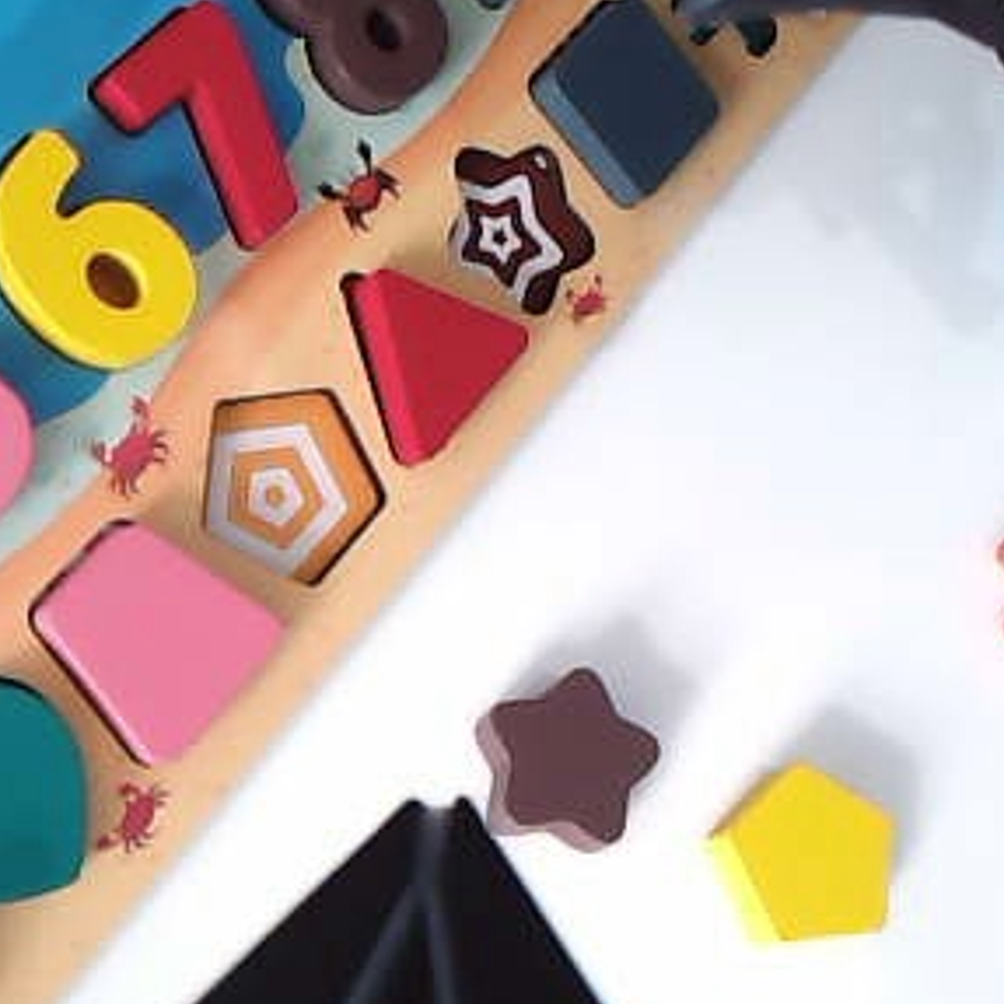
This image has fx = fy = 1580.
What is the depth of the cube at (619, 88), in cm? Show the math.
True size ≈ 3.4 cm
Edge pixels: (574, 31), (678, 163)
Size in pixels = √((678 − 574)² + (163 − 31)²) = 168 px
Distance = focal length × true size ÷ size in pixels = 1580 × 3.4 ÷ 168 = 32.0 cm
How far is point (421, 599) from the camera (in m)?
0.301
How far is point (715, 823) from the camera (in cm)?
31.2
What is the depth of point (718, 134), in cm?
34.8
